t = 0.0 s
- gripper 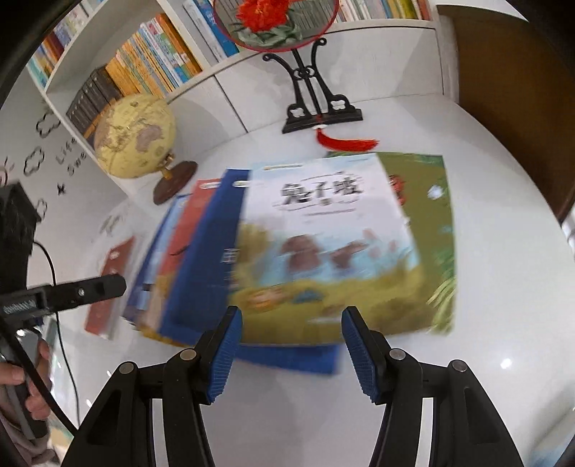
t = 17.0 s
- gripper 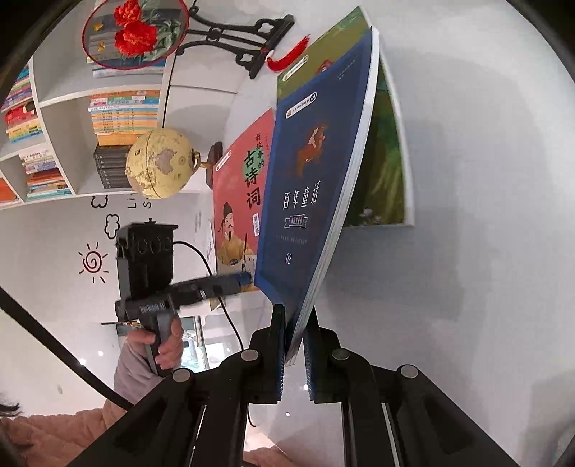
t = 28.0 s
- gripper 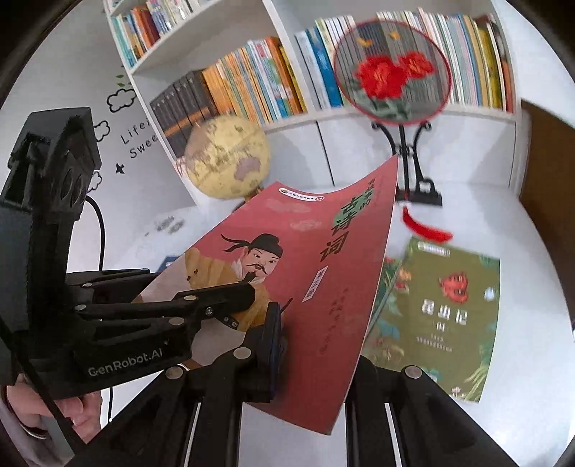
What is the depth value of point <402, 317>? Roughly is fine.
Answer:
0.25 m
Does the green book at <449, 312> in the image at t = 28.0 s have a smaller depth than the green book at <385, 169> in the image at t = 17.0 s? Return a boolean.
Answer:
false
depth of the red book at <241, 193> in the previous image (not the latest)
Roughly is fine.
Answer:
0.28 m
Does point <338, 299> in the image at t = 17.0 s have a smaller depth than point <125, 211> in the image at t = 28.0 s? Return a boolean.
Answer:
true
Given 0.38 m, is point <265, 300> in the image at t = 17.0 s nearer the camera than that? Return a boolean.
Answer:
true
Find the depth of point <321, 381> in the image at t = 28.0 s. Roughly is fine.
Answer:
0.08 m
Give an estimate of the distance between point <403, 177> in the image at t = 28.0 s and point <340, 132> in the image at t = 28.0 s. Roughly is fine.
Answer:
0.18 m
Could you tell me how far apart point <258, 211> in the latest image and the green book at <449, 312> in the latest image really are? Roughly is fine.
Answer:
0.27 m
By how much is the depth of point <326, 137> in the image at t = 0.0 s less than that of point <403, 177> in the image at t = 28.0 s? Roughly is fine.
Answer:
0.06 m
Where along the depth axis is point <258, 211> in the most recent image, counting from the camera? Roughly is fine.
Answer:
0.22 m
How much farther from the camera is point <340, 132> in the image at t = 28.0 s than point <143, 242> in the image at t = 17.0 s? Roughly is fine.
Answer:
0.23 m
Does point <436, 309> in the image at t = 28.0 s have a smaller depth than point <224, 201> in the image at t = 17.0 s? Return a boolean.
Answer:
true
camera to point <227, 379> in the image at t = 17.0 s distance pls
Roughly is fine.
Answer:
0.07 m
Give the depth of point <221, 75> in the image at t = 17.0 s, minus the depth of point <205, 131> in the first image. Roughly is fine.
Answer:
-0.09 m
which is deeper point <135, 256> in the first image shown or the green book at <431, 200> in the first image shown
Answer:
point <135, 256> in the first image shown
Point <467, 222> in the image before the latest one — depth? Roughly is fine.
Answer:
0.09 m
